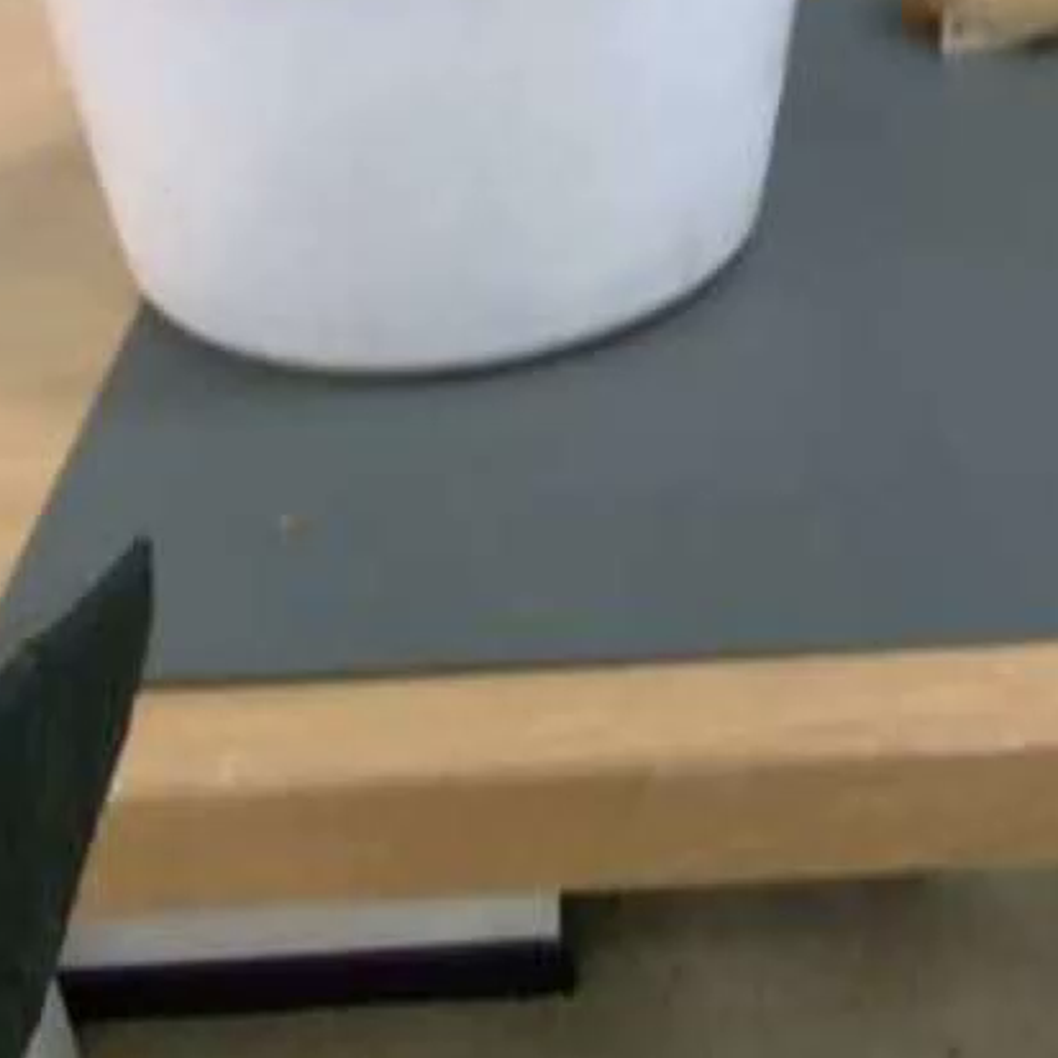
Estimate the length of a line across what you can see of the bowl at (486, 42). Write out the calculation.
Actual size ≈ 18.6 cm
Edges: (62, 66), (793, 25)
Size in the image = √((793 - 62)² + (66 - 25)²) = 732 px
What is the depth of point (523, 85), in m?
0.277
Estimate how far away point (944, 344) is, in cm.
32.4
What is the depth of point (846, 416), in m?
0.304
